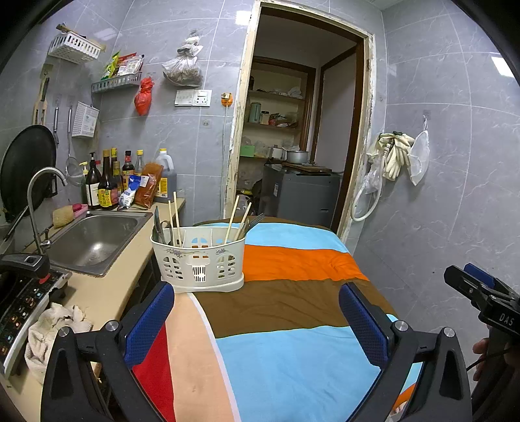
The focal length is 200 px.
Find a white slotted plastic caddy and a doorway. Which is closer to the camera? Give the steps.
White slotted plastic caddy: at (203, 264), depth ≈ 36.6 cm
Doorway: at (327, 68), depth ≈ 152.5 cm
Depths: 36.6 < 152.5
Closer: white slotted plastic caddy
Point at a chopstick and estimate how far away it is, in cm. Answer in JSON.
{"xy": [237, 232], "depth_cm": 40.5}
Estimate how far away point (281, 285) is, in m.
0.449
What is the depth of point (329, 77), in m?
1.543
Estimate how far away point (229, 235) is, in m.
0.414
